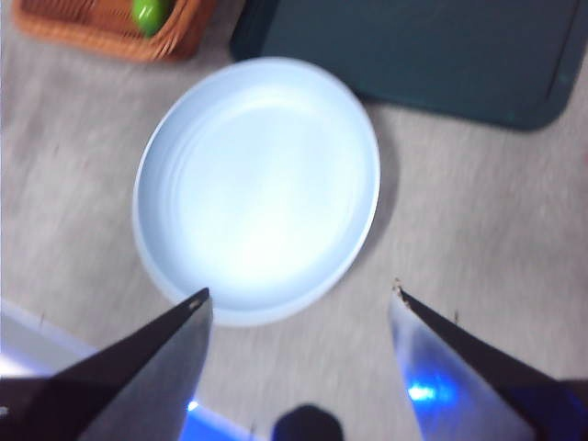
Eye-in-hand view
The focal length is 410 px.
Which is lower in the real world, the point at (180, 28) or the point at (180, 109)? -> point at (180, 109)
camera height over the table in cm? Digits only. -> 29.9
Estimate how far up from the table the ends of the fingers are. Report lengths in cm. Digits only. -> 17.7
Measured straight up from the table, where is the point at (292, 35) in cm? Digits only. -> 0.0
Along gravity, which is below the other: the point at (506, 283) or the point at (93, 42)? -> point at (506, 283)
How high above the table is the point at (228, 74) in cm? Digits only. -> 2.1
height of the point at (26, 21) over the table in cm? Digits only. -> 7.1
